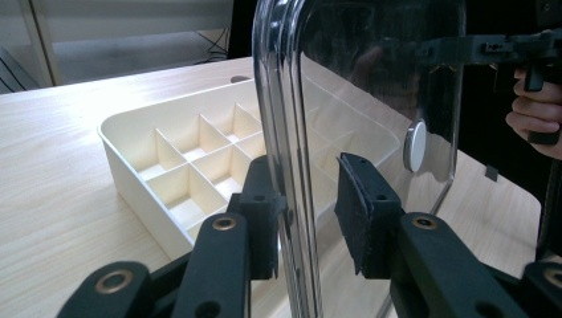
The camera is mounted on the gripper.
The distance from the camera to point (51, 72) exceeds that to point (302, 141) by 1.18 metres.
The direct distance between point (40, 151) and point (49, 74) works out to 1.28 metres.
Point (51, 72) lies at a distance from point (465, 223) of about 1.62 metres.
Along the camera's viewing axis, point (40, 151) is 0.31 metres out.
